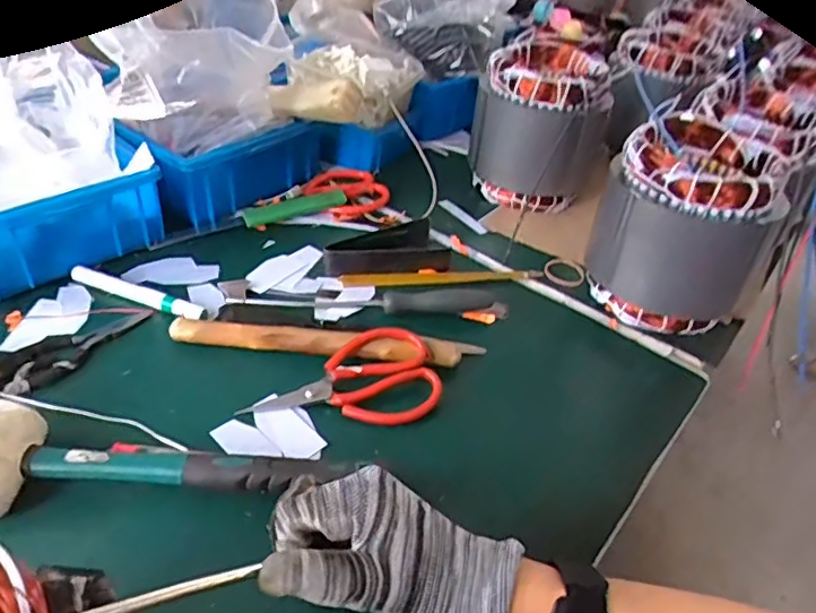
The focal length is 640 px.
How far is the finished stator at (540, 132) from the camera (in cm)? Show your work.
Edge pixels: (540, 30), (540, 212)
Real size across the view: about 22.2 cm
Apparent size = 212 - 30 = 182 px
Distance = focal length * real size / apparent size = 640 * 22.2 / 182 = 78.1 cm
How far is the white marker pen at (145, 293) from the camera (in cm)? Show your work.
Edge pixels: (71, 271), (203, 316)
Real size across the view: about 13.1 cm
Apparent size = sqrt((203 - 71)^2 + (316 - 271)^2) = 139 px
Distance = focal length * real size / apparent size = 640 * 13.1 / 139 = 60.3 cm
